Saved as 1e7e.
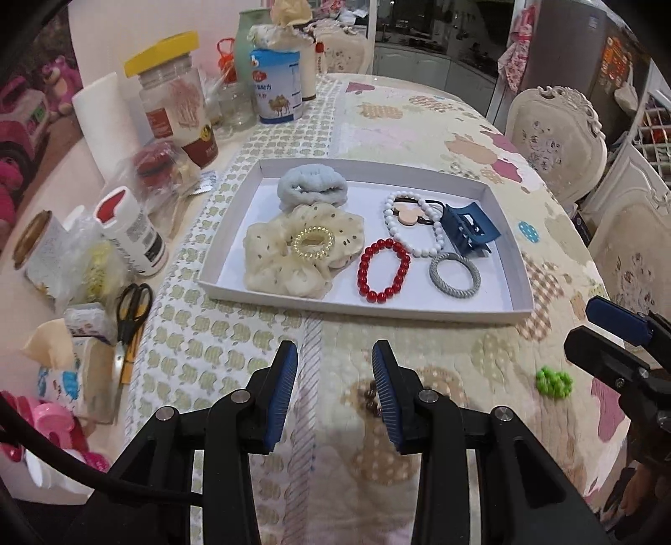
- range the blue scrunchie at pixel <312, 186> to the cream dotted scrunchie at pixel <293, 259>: 10.0 cm
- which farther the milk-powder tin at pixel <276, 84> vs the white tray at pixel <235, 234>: The milk-powder tin
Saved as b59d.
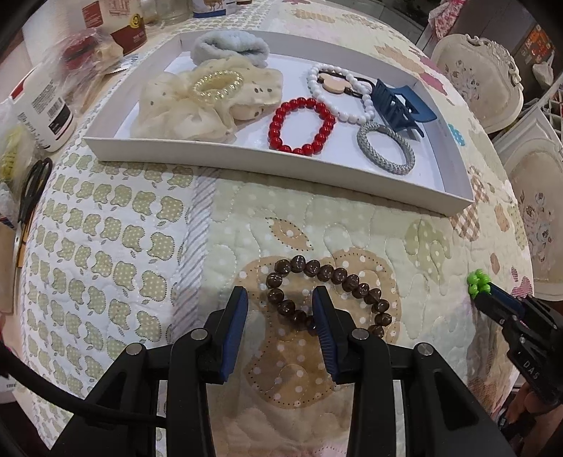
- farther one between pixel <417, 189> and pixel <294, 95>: Pixel <294, 95>
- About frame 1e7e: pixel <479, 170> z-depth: 38.9 cm
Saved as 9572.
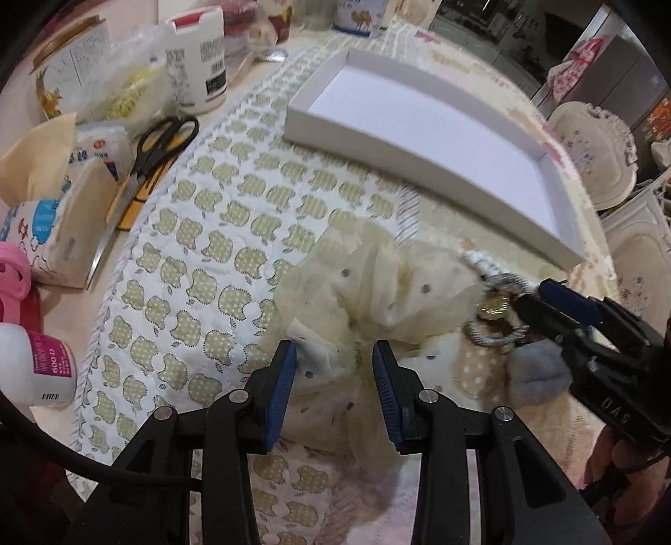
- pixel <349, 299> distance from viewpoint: 12.2 cm
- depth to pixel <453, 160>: 21.8 cm
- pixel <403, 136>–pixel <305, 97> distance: 10.0 cm
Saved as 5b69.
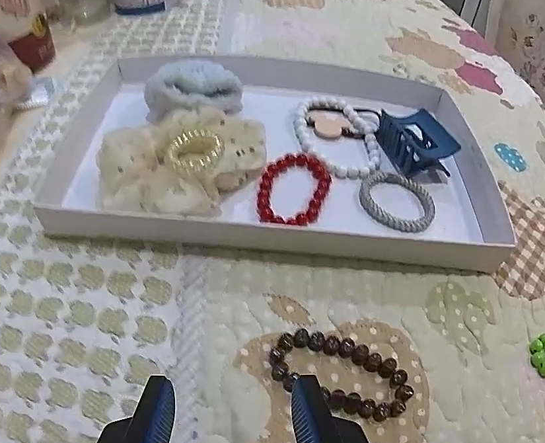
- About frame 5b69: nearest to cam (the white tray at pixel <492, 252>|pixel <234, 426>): Pixel <234, 426>
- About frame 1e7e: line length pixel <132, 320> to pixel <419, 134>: 57.5 cm
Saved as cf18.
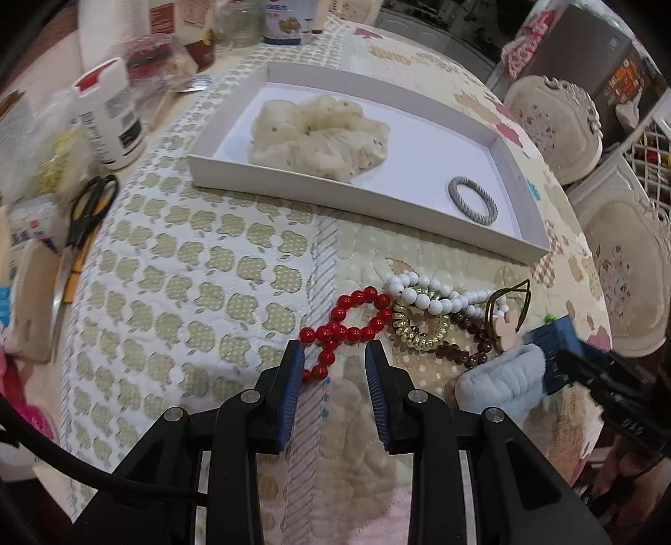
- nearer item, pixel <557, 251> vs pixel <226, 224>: Pixel <226, 224>
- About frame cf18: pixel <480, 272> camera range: 20.1 cm
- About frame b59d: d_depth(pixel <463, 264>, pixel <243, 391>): 5.3 cm
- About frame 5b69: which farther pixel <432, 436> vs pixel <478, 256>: Pixel <478, 256>
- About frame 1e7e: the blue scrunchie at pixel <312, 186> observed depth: 27.8 cm
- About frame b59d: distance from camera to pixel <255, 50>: 18.1 cm
